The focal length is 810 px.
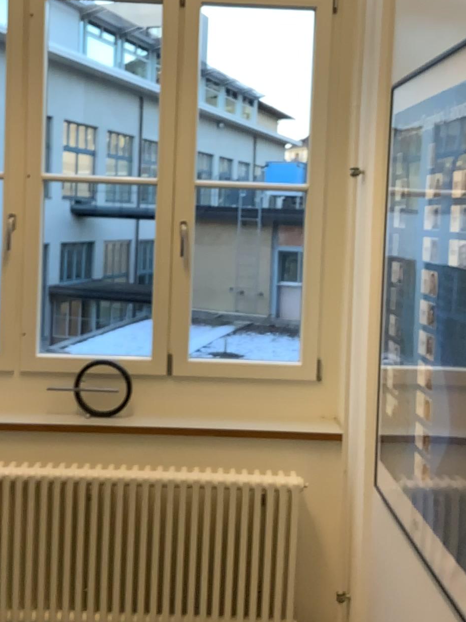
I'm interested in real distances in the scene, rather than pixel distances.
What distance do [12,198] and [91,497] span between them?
1.20m

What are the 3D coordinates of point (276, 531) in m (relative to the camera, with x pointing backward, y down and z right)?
(-3.11, 0.81, 0.16)

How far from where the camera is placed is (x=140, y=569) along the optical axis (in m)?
3.13

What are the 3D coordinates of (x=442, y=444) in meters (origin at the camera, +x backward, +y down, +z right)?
(-1.98, 0.32, 0.50)

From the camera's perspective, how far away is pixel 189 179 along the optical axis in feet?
10.6

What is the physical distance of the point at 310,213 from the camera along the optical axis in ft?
10.9

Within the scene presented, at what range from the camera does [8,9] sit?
315 centimetres

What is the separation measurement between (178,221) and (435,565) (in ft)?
5.47

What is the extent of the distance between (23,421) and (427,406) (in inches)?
67.9

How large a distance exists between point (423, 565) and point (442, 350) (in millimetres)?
569

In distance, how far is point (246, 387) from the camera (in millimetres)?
3365

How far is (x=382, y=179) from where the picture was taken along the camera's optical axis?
2587mm

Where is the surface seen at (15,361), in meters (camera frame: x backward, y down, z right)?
(-3.31, 0.20, -0.88)

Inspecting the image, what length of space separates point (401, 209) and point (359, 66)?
2.81 ft

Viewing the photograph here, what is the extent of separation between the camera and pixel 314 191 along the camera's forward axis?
10.8 ft

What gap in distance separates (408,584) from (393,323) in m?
0.71

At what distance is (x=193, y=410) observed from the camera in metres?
3.29

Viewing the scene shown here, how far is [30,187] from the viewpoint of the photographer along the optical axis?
3.25 m
